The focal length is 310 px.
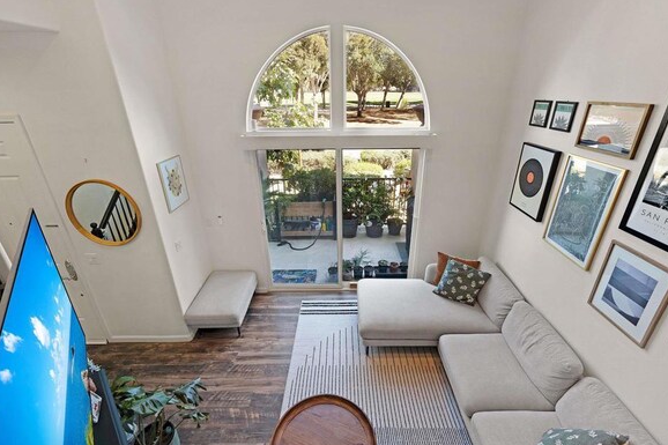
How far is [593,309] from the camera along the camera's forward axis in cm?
218

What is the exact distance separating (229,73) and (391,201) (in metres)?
2.32

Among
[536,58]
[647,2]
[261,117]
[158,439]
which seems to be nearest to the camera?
[647,2]

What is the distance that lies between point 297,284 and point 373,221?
4.45ft

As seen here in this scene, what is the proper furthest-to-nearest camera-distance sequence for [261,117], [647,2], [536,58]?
[261,117]
[536,58]
[647,2]

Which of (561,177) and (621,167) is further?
(561,177)

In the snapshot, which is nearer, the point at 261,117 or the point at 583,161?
the point at 583,161

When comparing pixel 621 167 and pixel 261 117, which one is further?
pixel 261 117

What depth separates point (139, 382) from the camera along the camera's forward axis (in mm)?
2961

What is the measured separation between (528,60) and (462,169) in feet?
3.87

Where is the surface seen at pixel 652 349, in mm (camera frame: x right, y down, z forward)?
(1826, 727, 1767)

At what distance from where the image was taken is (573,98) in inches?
94.5

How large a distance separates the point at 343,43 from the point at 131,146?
2.18 metres

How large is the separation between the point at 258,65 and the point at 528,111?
8.83 ft

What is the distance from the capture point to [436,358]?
3.12 meters

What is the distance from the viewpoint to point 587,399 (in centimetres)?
203

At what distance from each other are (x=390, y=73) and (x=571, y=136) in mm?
1800

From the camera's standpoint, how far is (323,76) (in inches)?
132

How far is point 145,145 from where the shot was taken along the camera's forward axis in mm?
2706

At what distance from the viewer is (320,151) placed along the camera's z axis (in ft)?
11.9

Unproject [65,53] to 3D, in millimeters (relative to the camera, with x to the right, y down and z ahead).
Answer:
(-1937, -1220, 2297)

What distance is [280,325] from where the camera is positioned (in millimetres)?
3678

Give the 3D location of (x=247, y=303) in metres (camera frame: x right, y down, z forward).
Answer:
(-1.01, 0.95, 3.73)
